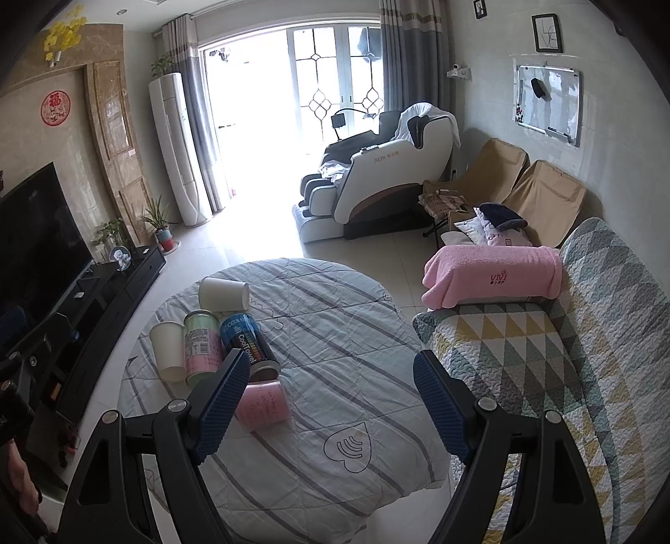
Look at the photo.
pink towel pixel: 490,276
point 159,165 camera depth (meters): 2.1
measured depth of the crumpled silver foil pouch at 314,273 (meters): not in the image
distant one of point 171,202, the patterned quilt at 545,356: point 171,202
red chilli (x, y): not found
